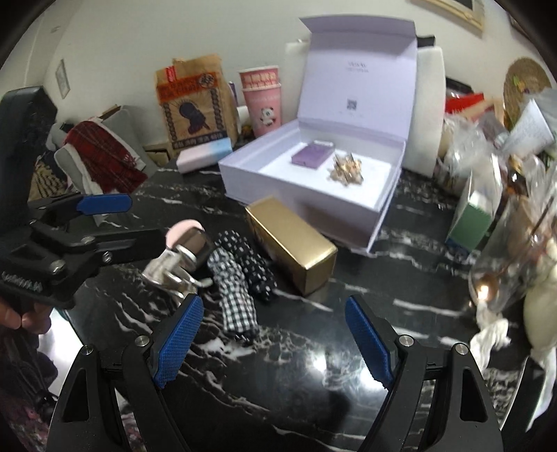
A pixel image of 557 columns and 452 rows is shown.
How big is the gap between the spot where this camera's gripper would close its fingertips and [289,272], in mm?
73

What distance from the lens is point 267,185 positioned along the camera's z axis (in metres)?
0.257

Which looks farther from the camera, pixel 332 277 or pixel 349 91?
pixel 349 91

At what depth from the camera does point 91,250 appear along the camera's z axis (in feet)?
0.244

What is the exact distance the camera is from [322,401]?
13.1cm

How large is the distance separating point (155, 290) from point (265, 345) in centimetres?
14.7

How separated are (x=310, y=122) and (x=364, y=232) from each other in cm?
29.2

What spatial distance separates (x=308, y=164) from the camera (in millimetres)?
350

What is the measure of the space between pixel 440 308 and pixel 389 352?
0.162 m

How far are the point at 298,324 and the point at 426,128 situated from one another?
0.364 meters

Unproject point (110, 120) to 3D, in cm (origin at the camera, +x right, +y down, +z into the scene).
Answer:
(-80.5, -57.4, 70.2)

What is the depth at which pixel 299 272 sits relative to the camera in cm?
17.9

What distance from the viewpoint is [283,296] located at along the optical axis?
0.672 ft

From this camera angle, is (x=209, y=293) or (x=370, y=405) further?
(x=209, y=293)

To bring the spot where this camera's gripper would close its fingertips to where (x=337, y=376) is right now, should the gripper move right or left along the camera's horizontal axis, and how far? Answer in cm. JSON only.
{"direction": "right", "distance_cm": 5.1}

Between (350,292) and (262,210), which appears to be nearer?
(350,292)

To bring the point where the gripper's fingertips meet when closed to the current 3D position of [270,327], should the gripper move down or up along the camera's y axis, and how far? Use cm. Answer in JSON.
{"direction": "down", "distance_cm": 4.6}

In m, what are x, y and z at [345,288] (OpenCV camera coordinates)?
(0.071, 0.051, 0.201)

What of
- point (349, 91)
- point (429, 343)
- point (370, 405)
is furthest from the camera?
point (349, 91)

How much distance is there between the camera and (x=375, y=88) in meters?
0.287

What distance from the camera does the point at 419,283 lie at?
0.616 feet

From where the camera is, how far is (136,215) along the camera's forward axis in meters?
0.339

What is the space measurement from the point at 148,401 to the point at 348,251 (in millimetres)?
227

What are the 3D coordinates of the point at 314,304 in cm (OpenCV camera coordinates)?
(3.8, 6.3, 19.4)

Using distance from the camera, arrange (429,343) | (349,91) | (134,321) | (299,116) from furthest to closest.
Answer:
(299,116) → (349,91) → (134,321) → (429,343)

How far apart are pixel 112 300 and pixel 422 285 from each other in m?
0.376

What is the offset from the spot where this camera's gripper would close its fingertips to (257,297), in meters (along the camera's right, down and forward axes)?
(-0.018, 0.023, 0.075)
